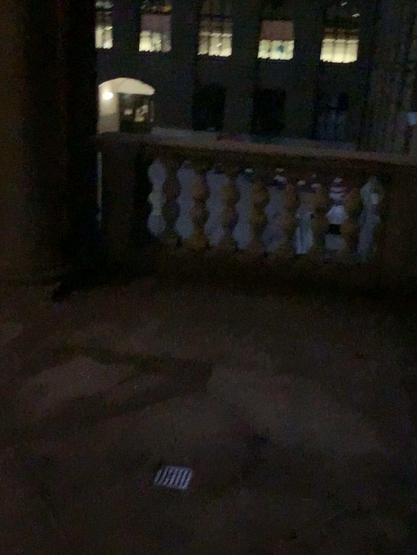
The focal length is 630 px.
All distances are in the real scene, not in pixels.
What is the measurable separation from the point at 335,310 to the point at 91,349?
1663mm

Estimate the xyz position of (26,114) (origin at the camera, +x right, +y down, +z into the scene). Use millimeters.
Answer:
(-1136, -1018, 3920)

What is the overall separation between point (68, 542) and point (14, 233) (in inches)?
94.7

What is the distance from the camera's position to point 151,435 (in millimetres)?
2795

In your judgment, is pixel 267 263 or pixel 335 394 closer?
pixel 335 394

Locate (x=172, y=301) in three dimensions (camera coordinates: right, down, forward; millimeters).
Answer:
(-242, 162, 4230)

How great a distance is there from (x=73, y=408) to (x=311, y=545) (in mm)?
1278

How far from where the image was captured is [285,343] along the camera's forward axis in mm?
3725

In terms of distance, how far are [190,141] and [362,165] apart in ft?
3.99

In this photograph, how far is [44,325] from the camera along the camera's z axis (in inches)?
148

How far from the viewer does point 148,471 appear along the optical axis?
254cm

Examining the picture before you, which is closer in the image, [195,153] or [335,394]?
[335,394]

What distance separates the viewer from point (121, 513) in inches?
90.9

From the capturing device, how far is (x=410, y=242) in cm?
436

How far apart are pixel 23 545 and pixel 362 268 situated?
3.10 m

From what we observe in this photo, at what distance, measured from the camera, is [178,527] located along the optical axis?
225 cm

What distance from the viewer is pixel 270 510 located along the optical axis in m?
2.36

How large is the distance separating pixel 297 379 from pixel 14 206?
2.10 meters

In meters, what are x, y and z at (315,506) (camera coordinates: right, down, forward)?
(0.40, 0.85, 2.38)

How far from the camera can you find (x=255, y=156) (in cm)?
440
